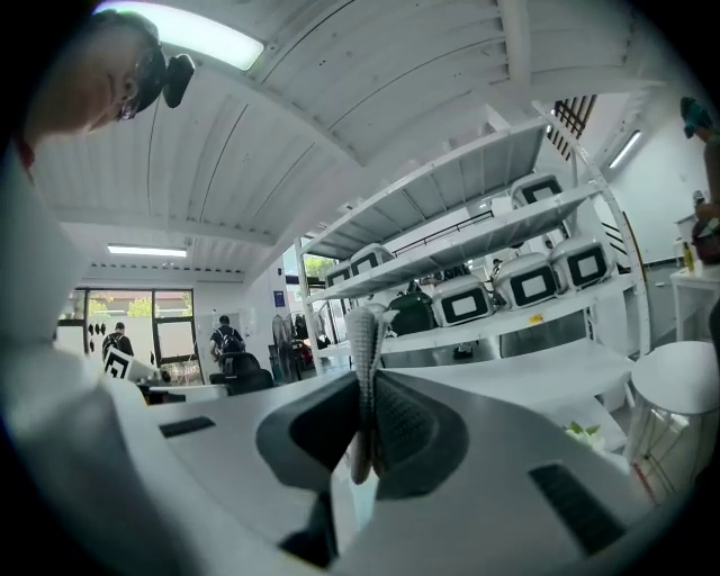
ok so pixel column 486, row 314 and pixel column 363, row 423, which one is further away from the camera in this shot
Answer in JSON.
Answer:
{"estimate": "pixel column 486, row 314"}
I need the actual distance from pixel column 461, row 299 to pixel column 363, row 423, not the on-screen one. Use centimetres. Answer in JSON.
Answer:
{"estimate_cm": 92.6}
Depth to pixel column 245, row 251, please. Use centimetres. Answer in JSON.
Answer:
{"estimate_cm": 295.2}
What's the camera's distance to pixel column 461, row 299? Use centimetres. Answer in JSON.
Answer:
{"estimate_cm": 85.4}
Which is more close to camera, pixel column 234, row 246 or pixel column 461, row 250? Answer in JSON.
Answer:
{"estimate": "pixel column 461, row 250"}
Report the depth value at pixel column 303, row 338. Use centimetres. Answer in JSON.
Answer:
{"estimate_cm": 454.1}
